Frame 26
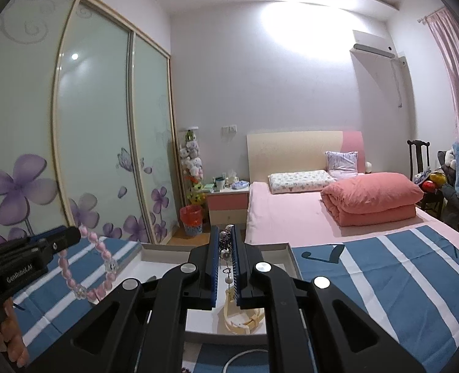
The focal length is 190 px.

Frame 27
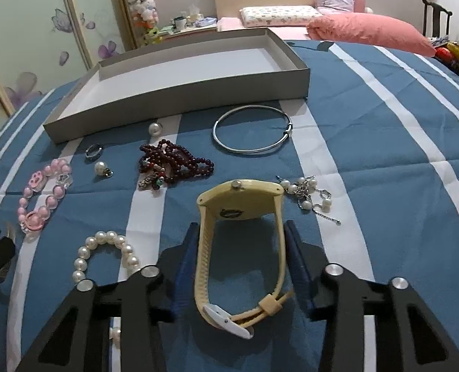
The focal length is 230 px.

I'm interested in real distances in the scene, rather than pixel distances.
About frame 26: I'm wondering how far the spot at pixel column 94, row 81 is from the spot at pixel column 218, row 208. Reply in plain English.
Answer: Looks like 168.9cm.
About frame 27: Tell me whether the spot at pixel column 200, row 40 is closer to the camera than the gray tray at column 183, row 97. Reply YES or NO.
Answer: NO
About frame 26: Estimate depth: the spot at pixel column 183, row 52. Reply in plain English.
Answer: It's about 200.0cm away.
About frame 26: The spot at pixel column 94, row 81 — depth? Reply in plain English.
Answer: The depth is 91.5cm.
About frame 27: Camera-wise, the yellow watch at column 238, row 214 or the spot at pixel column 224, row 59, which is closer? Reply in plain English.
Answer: The yellow watch at column 238, row 214 is closer.
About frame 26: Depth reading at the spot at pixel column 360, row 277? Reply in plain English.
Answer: The depth is 24.6cm.
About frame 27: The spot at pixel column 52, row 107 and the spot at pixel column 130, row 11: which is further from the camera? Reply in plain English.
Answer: The farther one is the spot at pixel column 130, row 11.
